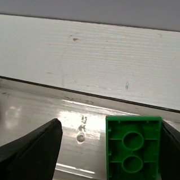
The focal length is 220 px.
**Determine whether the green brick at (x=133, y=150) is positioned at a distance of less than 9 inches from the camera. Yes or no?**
yes

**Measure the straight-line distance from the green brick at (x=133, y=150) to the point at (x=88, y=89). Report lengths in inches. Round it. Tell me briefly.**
Looks like 5 inches.

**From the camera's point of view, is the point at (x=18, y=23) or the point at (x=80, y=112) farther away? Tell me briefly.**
The point at (x=18, y=23), I'd say.

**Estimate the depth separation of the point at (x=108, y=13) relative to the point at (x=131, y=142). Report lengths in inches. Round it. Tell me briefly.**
Estimated 4 inches.

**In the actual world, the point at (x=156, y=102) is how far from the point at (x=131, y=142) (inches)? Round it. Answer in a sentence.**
That's roughly 4 inches.

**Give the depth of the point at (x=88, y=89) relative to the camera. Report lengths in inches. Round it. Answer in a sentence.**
It's roughly 10 inches from the lens.

